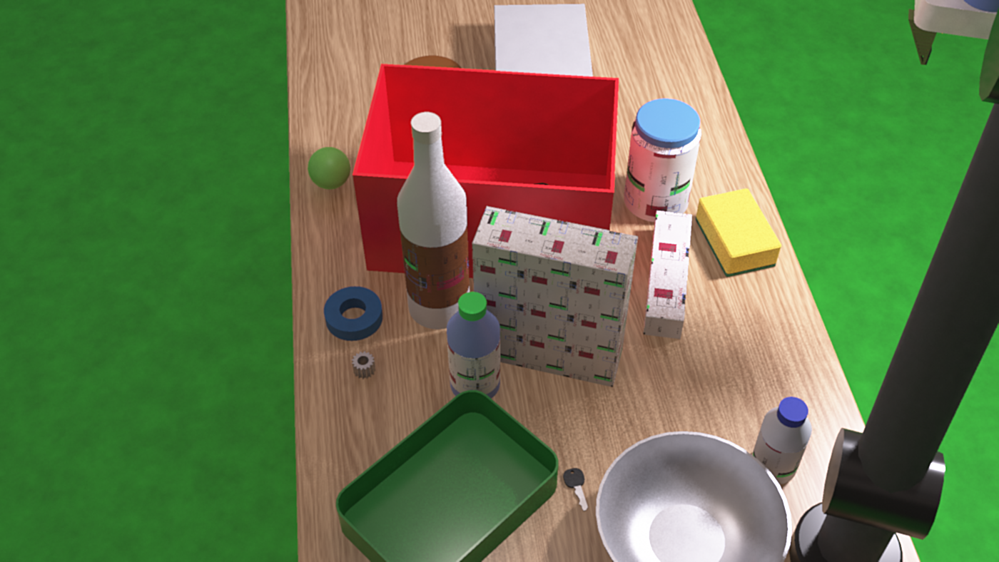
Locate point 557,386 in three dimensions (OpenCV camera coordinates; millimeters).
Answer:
(68, 123, 1299)

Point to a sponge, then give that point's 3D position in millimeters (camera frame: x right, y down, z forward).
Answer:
(737, 232), at (298, -60, 1398)

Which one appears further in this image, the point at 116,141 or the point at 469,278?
the point at 116,141

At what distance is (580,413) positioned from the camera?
50.20 inches

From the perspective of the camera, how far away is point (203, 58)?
2.916 metres

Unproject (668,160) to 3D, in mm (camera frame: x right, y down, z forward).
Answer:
(208, -149, 1371)

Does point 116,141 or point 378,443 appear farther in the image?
point 116,141

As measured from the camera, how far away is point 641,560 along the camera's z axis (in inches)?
45.32

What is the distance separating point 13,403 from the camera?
7.312ft

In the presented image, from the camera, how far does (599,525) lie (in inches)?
44.17

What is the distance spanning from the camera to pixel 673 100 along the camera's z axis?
1397 millimetres

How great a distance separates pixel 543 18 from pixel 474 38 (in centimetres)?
12.5

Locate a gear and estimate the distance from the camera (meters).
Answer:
[363, 365], 1.295 meters

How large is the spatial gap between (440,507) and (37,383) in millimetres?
1376

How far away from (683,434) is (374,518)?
34.2 centimetres

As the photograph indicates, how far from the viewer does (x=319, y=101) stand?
162.0 centimetres

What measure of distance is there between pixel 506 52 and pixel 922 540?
118.6cm

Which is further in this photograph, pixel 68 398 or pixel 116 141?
pixel 116 141

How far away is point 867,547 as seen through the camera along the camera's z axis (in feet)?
3.502
